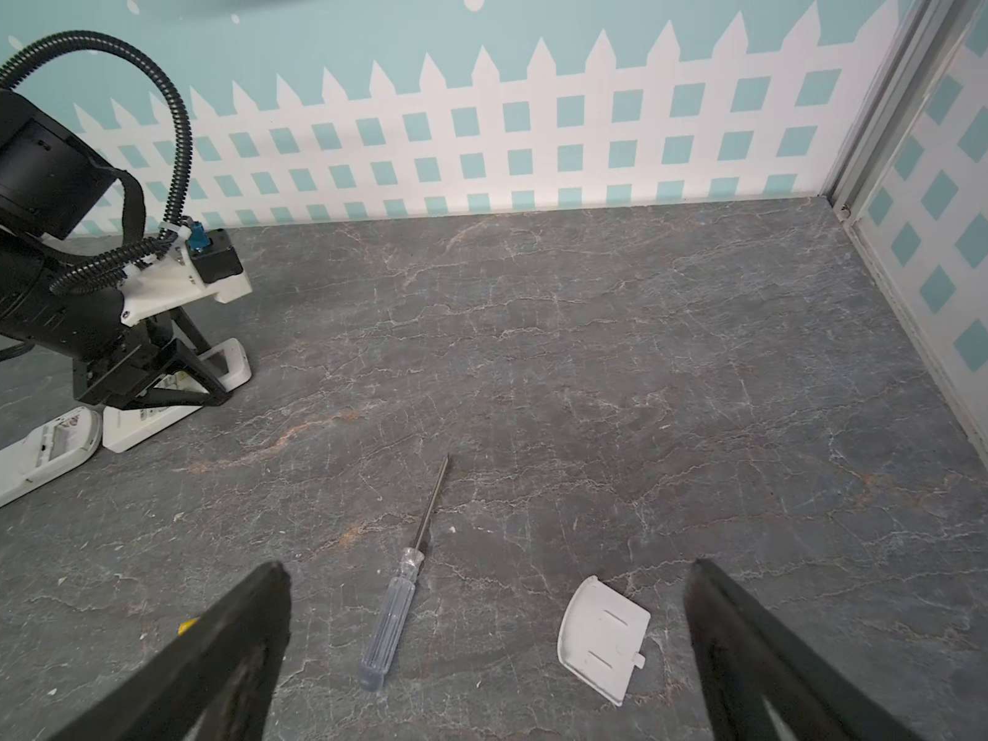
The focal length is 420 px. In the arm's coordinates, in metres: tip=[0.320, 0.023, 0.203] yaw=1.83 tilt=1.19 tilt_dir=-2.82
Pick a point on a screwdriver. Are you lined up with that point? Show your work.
Screwdriver: pixel (396, 603)
Going straight down, the gripper lands at: (533, 683)
Offset right in the image ≈ -0.084 m
Offset up in the image ≈ 0.039 m
Image right, in the arm's axes = (cos(yaw), sin(yaw)) = (cos(1.83), sin(1.83)) = (-0.256, 0.967)
Image up, in the arm's axes = (-sin(yaw), cos(yaw)) = (-0.967, -0.256)
Move = offset right × image right + offset up × image up = -0.084 × (-0.256, 0.967) + 0.039 × (-0.967, -0.256) = (-0.016, -0.091) m
Target = tip + move = (0.320, 0.023) + (-0.016, -0.091) = (0.304, -0.068) m
Distance to move = √((-0.016)² + (-0.091)²) = 0.092 m
Lined up (within 0.02 m)? 0.092 ≥ 0.02, so no
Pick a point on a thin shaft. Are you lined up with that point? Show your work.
Thin shaft: pixel (425, 520)
Going straight down, the gripper lands at: (533, 683)
Offset right in the image ≈ -0.071 m
Offset up in the image ≈ 0.089 m
Image right, in the arm's axes = (cos(yaw), sin(yaw)) = (cos(1.83), sin(1.83)) = (-0.256, 0.967)
Image up, in the arm's axes = (-sin(yaw), cos(yaw)) = (-0.967, -0.256)
Move = offset right × image right + offset up × image up = -0.071 × (-0.256, 0.967) + 0.089 × (-0.967, -0.256) = (-0.068, -0.091) m
Target = tip + move = (0.320, 0.023) + (-0.068, -0.091) = (0.252, -0.068) m
Distance to move = √((-0.068)² + (-0.091)²) = 0.114 m
Lined up (within 0.02 m)? 0.114 ≥ 0.02, so no
